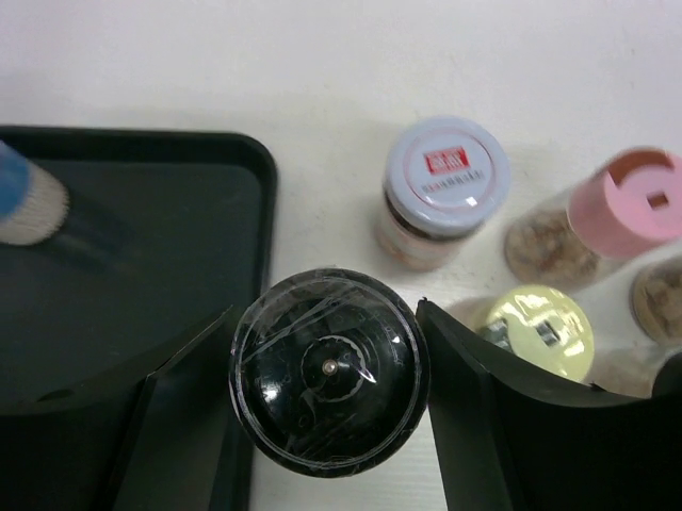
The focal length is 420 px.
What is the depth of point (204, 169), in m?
0.314
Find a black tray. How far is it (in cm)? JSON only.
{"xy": [86, 329], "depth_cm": 28.4}
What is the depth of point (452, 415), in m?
0.102
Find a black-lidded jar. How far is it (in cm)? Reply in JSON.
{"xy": [330, 373], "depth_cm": 12.7}
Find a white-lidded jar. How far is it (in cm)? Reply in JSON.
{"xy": [445, 181], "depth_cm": 20.7}
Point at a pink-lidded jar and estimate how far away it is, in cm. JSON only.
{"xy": [621, 213], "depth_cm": 18.9}
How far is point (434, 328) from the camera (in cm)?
12.0
